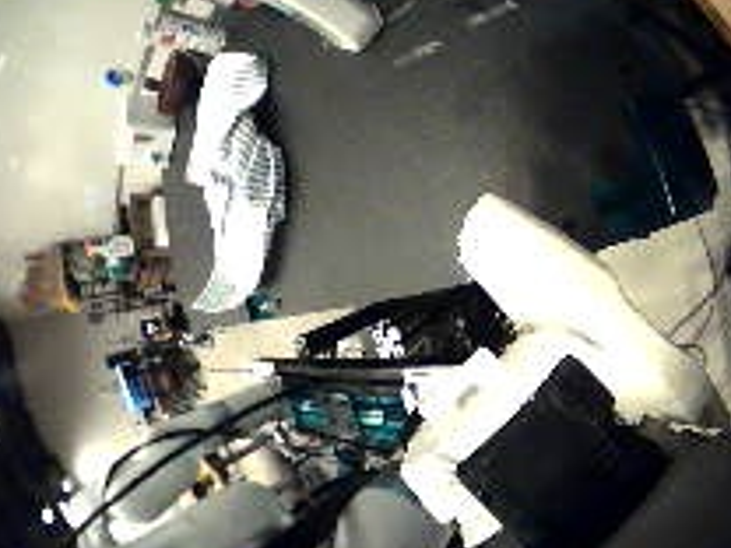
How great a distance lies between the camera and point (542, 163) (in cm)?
16.2

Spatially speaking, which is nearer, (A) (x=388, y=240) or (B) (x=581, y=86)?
(B) (x=581, y=86)

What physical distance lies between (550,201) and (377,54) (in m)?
0.225

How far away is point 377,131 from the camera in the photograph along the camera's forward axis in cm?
24.3

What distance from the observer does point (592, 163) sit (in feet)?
0.460

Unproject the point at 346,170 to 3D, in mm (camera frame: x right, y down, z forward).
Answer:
(-21, -114, 277)

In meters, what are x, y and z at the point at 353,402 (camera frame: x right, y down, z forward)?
(-0.021, 0.226, 0.443)

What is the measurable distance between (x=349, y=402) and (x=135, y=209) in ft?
5.438

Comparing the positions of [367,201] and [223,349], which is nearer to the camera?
[367,201]

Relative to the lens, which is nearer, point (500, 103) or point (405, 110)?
point (500, 103)

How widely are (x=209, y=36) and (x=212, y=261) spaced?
1.708 feet

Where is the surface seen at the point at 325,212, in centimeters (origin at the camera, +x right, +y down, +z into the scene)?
(-4.8, -7.3, 30.7)

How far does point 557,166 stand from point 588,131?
37 millimetres

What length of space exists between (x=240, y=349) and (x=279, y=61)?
2.553m

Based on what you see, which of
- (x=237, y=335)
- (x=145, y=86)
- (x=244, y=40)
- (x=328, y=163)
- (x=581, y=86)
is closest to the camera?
(x=581, y=86)

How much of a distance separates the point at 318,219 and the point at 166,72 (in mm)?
712

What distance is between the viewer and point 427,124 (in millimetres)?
211

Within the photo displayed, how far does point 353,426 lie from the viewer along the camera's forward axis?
17.62 inches

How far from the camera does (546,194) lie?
16.6 centimetres

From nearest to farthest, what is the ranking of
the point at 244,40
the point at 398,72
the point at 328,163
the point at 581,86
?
the point at 581,86 < the point at 398,72 < the point at 328,163 < the point at 244,40

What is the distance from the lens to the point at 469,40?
167 millimetres

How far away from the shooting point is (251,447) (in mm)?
2163

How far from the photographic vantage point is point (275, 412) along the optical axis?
0.567 metres
